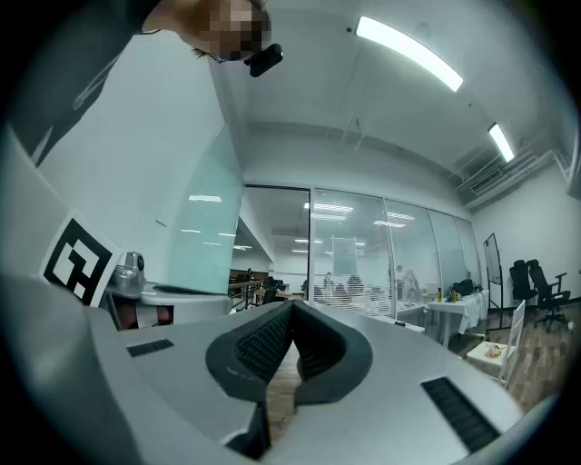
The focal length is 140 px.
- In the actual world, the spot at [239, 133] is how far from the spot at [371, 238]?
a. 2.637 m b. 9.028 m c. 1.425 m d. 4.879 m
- a.
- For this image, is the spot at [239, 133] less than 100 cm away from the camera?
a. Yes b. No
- b.
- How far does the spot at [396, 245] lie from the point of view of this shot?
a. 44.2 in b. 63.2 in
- b.
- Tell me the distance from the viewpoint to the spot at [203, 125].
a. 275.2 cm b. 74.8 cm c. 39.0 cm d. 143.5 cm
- b.
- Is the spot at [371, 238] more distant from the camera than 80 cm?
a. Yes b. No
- a.
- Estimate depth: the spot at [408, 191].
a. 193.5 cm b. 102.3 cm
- a.
